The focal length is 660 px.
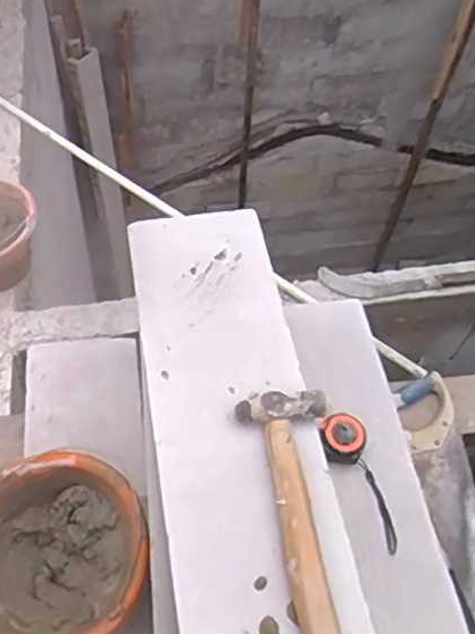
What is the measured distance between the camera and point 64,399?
116.5 centimetres

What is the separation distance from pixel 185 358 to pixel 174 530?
22.0 cm

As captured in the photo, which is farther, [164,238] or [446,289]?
[446,289]

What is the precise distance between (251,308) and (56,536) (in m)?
0.43

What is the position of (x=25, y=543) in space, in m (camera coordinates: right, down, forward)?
(-0.311, 0.331, 0.967)

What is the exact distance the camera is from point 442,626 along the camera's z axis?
915 millimetres

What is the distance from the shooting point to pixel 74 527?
0.94 meters

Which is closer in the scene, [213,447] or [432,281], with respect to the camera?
[213,447]

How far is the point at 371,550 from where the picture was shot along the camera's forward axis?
97.8cm

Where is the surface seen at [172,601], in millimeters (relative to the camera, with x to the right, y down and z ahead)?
(-72, 309, 733)

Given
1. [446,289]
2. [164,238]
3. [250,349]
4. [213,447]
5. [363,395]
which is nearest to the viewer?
[213,447]

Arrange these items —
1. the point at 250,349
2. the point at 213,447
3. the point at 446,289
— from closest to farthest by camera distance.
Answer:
the point at 213,447
the point at 250,349
the point at 446,289

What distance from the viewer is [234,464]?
0.79 metres

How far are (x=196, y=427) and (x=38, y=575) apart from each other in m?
0.34

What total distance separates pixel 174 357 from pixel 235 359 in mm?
81

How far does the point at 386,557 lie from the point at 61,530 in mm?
463

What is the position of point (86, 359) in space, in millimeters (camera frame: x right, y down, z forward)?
(-282, 80, 1225)

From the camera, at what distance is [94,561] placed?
3.045ft

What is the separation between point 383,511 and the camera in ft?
3.26

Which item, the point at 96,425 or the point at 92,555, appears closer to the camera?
the point at 92,555

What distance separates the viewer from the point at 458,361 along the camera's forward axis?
1934 millimetres

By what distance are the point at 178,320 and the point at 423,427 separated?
577mm

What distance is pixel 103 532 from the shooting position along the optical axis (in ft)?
3.05
